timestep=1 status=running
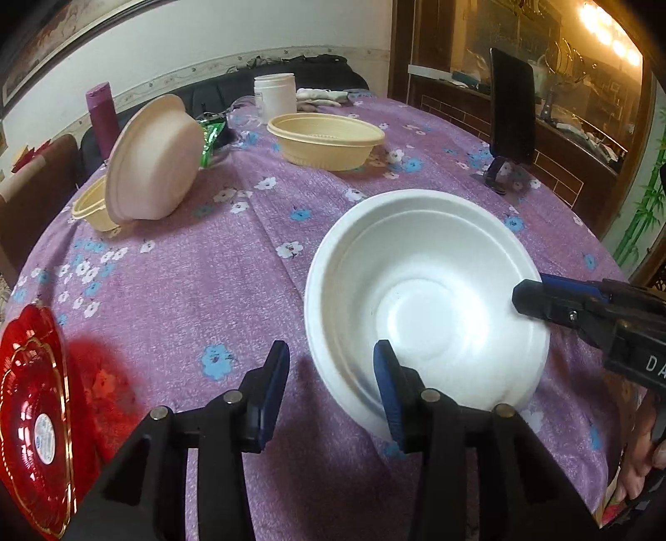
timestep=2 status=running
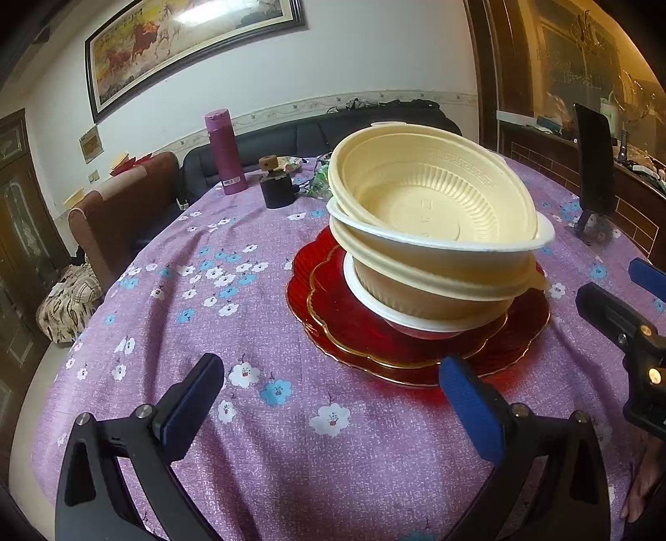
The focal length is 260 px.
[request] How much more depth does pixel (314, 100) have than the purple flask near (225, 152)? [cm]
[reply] I'd say 88.2 cm.
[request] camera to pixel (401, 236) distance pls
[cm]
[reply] 10.1 cm.
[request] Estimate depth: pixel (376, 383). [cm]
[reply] Approximately 16.2 cm.
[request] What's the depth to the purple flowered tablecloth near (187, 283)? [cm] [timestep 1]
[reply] 17.6 cm from the camera.
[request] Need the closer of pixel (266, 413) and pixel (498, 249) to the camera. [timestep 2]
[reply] That's pixel (498, 249).
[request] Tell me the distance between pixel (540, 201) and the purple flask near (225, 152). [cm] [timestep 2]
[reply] My estimate is 67.5 cm.
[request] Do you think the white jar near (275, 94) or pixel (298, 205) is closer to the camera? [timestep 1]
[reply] Pixel (298, 205), I think.
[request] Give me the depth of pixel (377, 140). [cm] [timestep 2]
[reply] 17.7 cm, roughly.
